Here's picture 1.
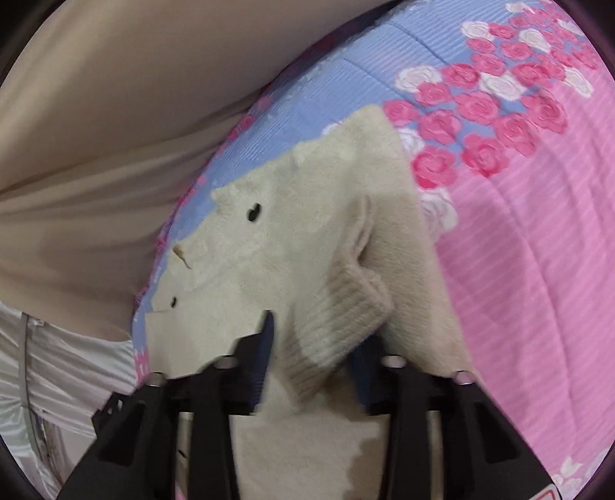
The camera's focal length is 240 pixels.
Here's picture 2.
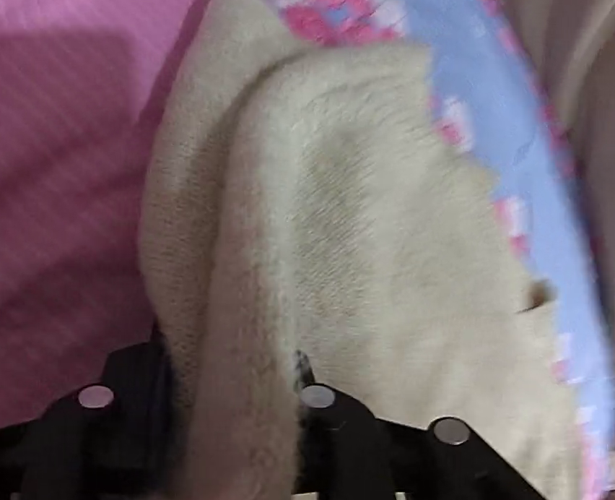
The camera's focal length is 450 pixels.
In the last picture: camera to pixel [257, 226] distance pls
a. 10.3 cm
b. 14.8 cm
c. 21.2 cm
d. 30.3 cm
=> a.
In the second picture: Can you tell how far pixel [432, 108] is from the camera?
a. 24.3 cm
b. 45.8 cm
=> a.
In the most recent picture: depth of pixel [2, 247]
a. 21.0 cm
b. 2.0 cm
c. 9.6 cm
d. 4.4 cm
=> c.
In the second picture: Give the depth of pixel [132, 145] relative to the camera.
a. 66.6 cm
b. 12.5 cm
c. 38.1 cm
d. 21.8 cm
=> b.
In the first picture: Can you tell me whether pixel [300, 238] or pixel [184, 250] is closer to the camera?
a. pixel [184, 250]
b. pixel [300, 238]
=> b.
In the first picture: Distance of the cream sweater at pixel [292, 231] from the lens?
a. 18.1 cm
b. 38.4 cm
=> a.
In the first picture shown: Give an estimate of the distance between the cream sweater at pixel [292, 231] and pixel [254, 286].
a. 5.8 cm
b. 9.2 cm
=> a.
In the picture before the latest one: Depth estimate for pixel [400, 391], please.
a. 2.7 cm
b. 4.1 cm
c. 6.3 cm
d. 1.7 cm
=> c.
